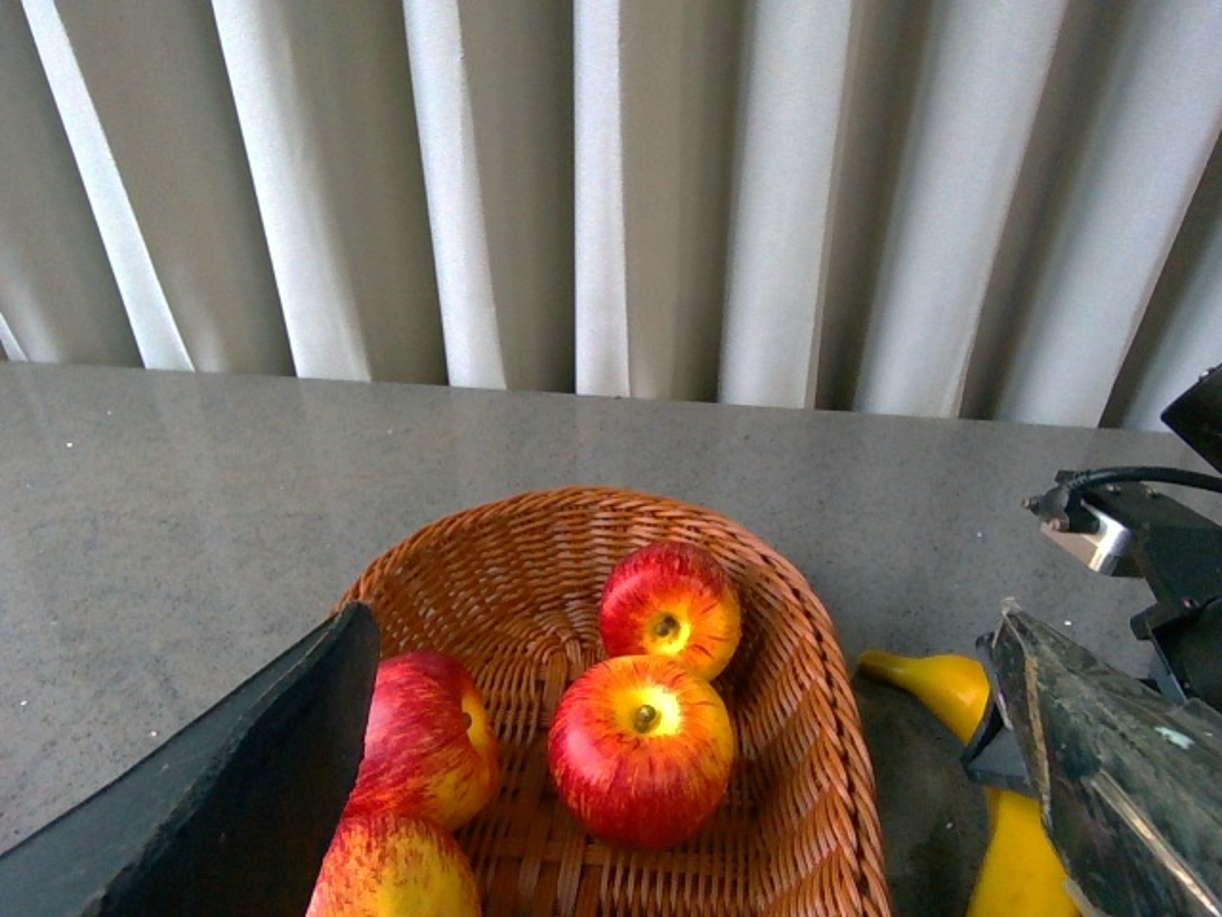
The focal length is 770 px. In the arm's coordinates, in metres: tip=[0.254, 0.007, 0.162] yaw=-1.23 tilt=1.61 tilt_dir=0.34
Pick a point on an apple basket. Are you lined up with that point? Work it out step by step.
Apple basket: pixel (493, 587)
Spot straight below the gripper: below the picture
Offset right in the picture ≈ -0.068 m
Offset up in the picture ≈ 0.266 m
Picture right, in the arm's axes = (cos(yaw), sin(yaw)) = (cos(-1.23), sin(-1.23)) = (0.334, -0.942)
Picture up, in the arm's axes = (-sin(yaw), cos(yaw)) = (0.942, 0.334)
Move = offset right · picture right + offset up · picture up = -0.068 · (0.334, -0.942) + 0.266 · (0.942, 0.334) = (0.228, 0.153) m
New position = tip + move = (0.254, 0.007) + (0.228, 0.153) = (0.482, 0.160) m
Distance to move = √(0.228² + 0.153²) = 0.275 m
Lined up (within 0.02 m)? 0.275 ≥ 0.02, so no
